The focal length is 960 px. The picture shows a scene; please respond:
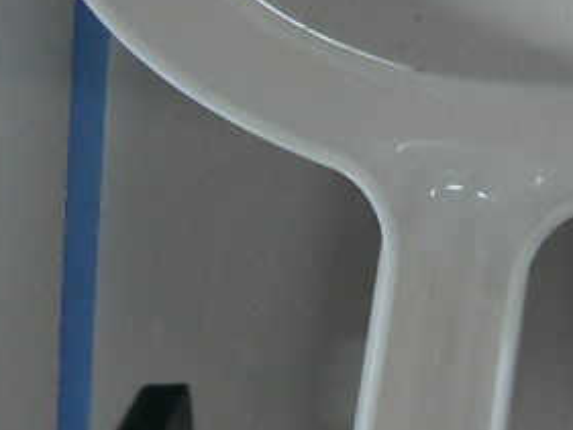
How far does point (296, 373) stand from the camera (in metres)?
0.28

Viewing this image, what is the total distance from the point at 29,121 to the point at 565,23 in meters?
0.14

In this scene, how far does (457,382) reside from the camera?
7.87 inches

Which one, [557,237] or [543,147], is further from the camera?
[557,237]

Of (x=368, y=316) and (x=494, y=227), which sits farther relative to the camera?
(x=368, y=316)

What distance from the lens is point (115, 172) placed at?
10.55 inches

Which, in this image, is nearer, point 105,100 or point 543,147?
point 543,147

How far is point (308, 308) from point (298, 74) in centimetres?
7.3

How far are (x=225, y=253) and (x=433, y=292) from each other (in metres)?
0.08

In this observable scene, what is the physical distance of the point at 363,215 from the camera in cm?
25.8

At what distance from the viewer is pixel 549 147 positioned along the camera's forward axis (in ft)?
0.70

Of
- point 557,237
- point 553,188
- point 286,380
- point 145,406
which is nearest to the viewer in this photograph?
point 145,406

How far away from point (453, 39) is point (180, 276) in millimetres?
101

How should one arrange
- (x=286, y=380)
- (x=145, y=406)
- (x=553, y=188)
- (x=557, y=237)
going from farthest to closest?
(x=286, y=380) > (x=557, y=237) > (x=553, y=188) > (x=145, y=406)

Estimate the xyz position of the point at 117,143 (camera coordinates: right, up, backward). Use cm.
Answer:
(-4.5, 1.9, -26.5)

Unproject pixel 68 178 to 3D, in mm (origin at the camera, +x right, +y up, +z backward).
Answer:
(-59, 10, -271)

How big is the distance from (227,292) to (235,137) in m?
0.04

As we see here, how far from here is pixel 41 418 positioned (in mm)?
294

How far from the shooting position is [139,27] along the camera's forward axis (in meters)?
0.20

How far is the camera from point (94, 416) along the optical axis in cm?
29.1

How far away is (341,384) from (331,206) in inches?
2.07

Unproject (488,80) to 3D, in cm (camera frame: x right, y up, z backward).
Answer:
(5.1, 3.4, -23.8)

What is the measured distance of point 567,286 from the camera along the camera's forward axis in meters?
0.25
